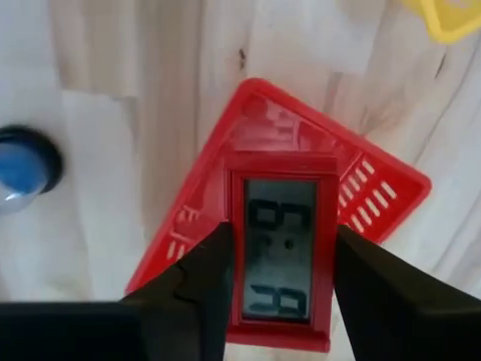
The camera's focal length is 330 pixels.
Sideways and up-down adjustment to point the claw at the red clock at (280, 263)? Answer in a sentence. Answer: The in-plane displacement between the gripper axis and the red clock at (280, 263) amounts to 0.2 cm to the left and 0.2 cm down.
How far away from the viewer does the red clock at (280, 263) sit? Answer in a sentence. Answer: The red clock at (280, 263) sits 9.9 cm from the camera.
Compute the distance between the fingertips and the red basket at (387, 196). Answer in a sentence. Answer: The red basket at (387, 196) is located 9.9 cm from the end effector's fingertips.
